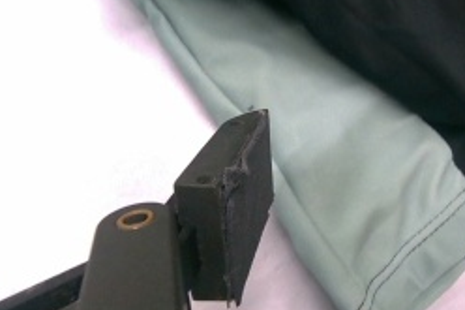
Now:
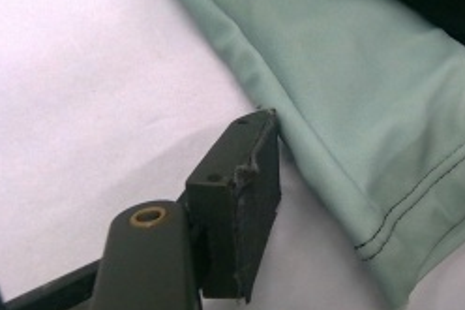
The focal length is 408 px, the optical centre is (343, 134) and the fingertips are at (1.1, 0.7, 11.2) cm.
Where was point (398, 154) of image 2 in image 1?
[378, 232]
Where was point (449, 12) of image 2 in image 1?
[424, 104]
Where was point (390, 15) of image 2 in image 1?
[376, 105]
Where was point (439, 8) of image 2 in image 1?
[416, 101]
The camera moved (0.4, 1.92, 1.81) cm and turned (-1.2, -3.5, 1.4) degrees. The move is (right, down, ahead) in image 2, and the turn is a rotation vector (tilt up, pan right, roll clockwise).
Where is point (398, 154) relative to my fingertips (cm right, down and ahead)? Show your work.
Match in image 1: (378, 232)
Lens distortion: small
Corrected for the turn = (378, 232) rotated by (1.2, 3.5, -1.4) degrees = (405, 222)
Shift in y = 222 − 154 = 68 px
Pixels from centre = 222 − 134 = 88 px
Depth = (focal length × move down − pixels from centre × move ahead) ÷ shift = (408 × 1.92 − 88 × 1.81) ÷ 68 = (783.36 − 159.28) ÷ 68 = 624.08 ÷ 68 = 9.2 cm
Right of the camera = (x − centre x) × depth ÷ focal length = (398 − 343) × 9.2 ÷ 408 = 1.2 cm
Down from the camera = (y − centre y) × depth ÷ focal length = (154 − 134) × 9.2 ÷ 408 = 0.5 cm
Offset = (right, down, depth) − fingertips = (1.2, 0.5, 9.2) − (1.1, 0.7, 11.2) = (0.1, -0.2, -2.0) cm
Would the fingertips close on that exact spot? yes
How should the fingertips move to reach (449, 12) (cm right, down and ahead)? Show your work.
Match in image 1: (424, 104)
Lens distortion: small
Corrected for the turn = (424, 104) rotated by (1.2, 3.5, -1.4) degrees = (450, 93)
Shift in y = 93 − 12 = 81 px
Pixels from centre = 93 − 134 = -41 px
Depth = (focal length × move down − pixels from centre × move ahead) ÷ shift = (408 × 1.92 − (-41) × 1.81) ÷ 81 = (783.36 − (-74.21)) ÷ 81 = 857.57 ÷ 81 = 10.6 cm
Right of the camera = (x − centre x) × depth ÷ focal length = (449 − 343) × 10.6 ÷ 408 = 2.8 cm
Down from the camera = (y − centre y) × depth ÷ focal length = (12 − 134) × 10.6 ÷ 408 = -3.2 cm
Offset = (right, down, depth) − fingertips = (2.8, -3.2, 10.6) − (1.1, 0.7, 11.2) = (1.7, -3.9, -0.6) cm
Would the fingertips close on that exact spot? no
